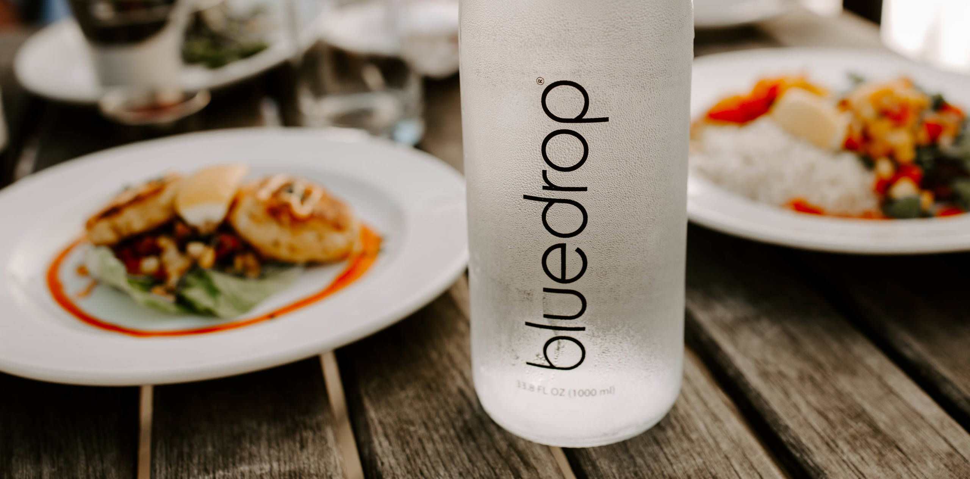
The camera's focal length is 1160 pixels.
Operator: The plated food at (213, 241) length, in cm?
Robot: The actual length of the plated food at (213, 241) is close to 16.5 cm.
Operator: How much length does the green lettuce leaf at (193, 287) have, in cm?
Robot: Measured along its longest side, the green lettuce leaf at (193, 287) is about 9.9 cm.
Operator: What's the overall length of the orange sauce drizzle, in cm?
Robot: The real-world length of the orange sauce drizzle comes to approximately 16.7 cm.
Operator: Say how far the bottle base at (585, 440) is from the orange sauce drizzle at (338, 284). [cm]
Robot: The bottle base at (585, 440) and the orange sauce drizzle at (338, 284) sit about 19.4 cm from each other.
